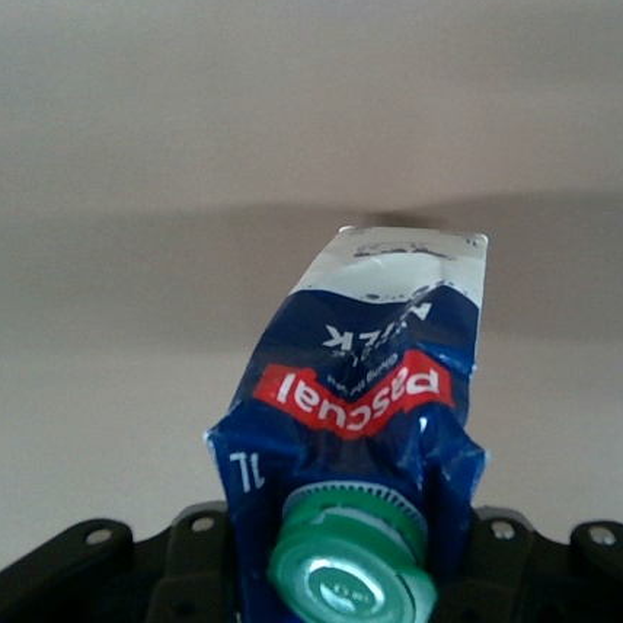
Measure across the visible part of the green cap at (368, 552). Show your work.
Actual size ≈ 3.0 cm
Opposite edges: (274, 552), (425, 552)
Size in the image = 425 − 274 = 151 px
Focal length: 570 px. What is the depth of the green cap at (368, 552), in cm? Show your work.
Depth = focal length × actual size ÷ size in the image = 570 × 3.0 ÷ 151 = 11.3 cm
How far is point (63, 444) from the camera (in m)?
0.40
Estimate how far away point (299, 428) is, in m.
0.12
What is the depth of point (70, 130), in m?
0.29
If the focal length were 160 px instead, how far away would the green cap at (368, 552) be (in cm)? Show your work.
Depth = focal length × actual size ÷ size in the image = 160 × 3.0 ÷ 151 = 3.2 cm
